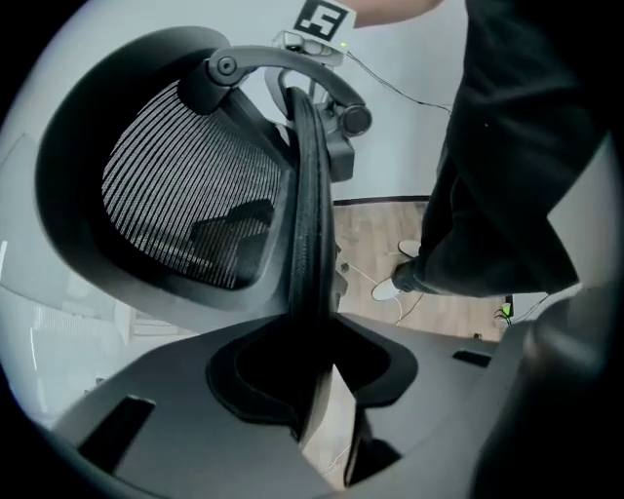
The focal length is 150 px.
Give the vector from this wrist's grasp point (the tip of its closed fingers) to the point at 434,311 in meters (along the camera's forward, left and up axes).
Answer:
(0.679, -0.833, -0.387)

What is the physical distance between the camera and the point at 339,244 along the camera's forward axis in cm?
112.0

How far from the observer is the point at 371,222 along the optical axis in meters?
1.09

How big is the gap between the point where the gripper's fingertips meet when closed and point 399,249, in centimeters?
105.3

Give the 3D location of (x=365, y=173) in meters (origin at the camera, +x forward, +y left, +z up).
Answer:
(0.937, -0.375, 0.517)

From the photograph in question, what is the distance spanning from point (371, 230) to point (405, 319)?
2.226 ft

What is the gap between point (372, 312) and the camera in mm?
902

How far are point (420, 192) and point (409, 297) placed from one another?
837mm

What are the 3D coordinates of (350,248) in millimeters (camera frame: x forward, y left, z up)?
(1083, -292, -5)

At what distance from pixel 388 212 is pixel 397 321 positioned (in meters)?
0.81

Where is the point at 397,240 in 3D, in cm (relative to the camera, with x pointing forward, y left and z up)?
(99.4, -63.0, 5.3)

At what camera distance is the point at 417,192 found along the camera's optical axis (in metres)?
1.01

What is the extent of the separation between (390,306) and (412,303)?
0.522ft

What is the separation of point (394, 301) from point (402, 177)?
0.88 metres

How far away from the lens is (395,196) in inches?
42.32

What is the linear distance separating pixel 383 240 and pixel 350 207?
0.39 m

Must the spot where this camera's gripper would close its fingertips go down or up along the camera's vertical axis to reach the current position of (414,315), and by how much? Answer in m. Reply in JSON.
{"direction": "down", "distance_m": 0.404}

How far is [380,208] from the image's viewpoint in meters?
1.11

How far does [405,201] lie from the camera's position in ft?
3.51

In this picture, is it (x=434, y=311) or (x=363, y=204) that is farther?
(x=363, y=204)

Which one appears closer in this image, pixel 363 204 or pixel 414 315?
pixel 414 315

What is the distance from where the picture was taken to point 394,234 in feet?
3.33

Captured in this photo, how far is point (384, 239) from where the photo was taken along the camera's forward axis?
1.02m

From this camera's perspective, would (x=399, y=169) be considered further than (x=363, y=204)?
No
